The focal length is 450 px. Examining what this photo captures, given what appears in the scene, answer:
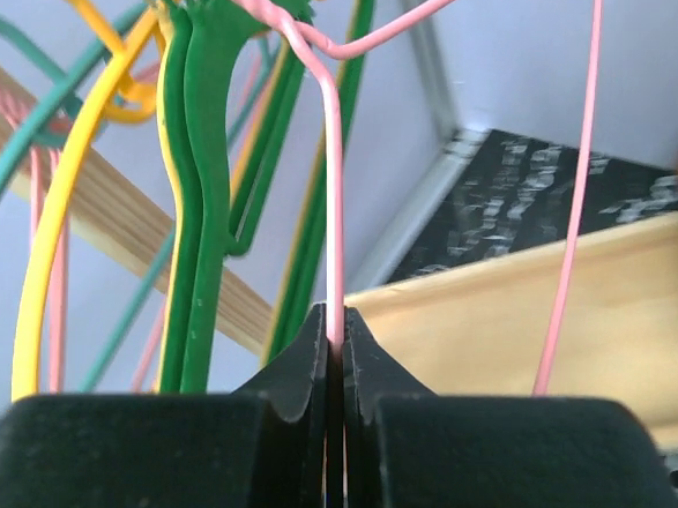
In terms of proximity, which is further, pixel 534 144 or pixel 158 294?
pixel 534 144

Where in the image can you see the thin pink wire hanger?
(335, 207)

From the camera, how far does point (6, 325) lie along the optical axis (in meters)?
0.387

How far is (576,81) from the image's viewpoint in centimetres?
56.7

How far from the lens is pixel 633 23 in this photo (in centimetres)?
46.5

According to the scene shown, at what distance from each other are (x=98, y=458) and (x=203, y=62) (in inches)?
7.05

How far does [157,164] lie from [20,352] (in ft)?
1.035

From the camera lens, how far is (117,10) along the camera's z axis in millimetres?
363

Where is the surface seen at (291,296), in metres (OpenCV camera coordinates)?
(-0.028, 0.025, 0.270)

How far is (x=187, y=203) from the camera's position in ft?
0.604

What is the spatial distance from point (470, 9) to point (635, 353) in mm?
462

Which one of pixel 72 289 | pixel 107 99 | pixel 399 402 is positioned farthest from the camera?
pixel 72 289

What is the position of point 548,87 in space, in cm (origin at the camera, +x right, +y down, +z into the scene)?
(28.4, -22.7, 60.4)

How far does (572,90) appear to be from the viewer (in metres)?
0.584

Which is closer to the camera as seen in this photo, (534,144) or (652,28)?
(652,28)

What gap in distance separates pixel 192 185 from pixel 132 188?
0.334ft

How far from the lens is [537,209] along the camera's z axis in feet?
2.071

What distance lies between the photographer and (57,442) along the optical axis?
3.2 cm
